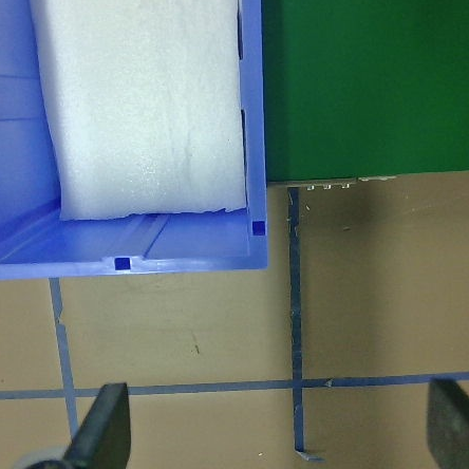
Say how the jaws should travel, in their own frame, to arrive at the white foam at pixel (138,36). left 9.5 centimeters, then up 17.8 centimeters, then forward 26.5 centimeters
